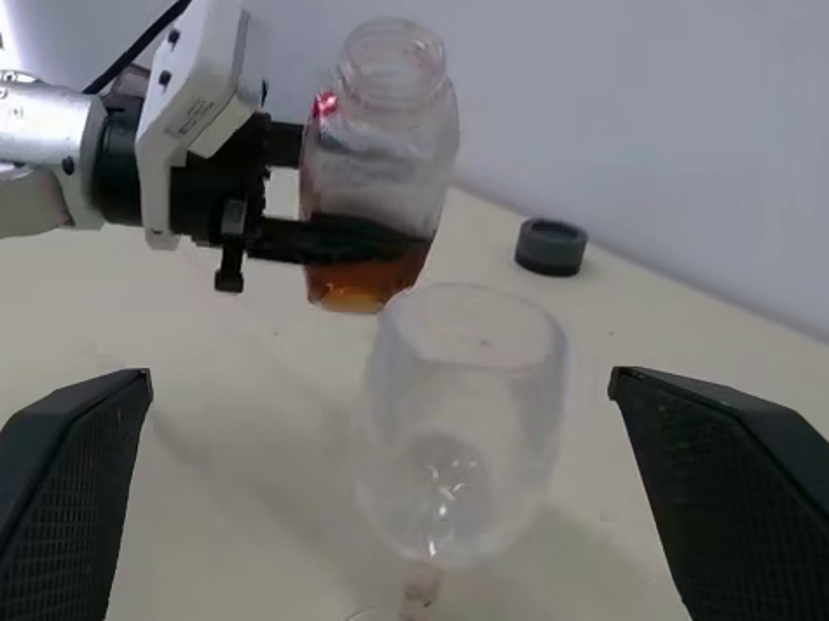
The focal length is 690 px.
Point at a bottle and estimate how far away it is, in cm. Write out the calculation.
Pixel: (372, 168)
Endpoints: (372, 312), (386, 17)
Span in pixels = sqrt((386 - 372)**2 + (312 - 17)**2) = 295 px
Real span ~ 12.1 cm
Distance = focal length * real span / span in pixels = 690 * 12.1 / 295 = 28.3 cm
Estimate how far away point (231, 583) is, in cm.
32.0
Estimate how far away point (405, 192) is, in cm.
26.5
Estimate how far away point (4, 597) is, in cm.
6.0
